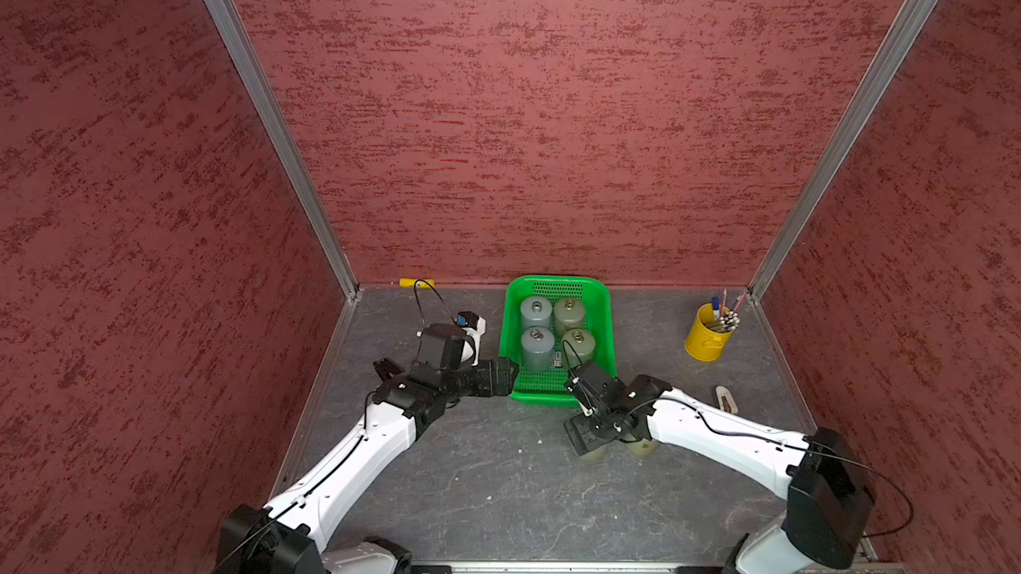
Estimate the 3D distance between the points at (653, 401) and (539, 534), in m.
0.412
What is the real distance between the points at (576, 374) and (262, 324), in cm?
67.1
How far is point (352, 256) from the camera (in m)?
1.187
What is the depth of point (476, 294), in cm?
122.1
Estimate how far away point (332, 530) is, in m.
0.452
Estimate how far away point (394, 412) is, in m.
0.548
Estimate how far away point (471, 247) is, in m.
1.162
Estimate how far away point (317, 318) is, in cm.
110.3
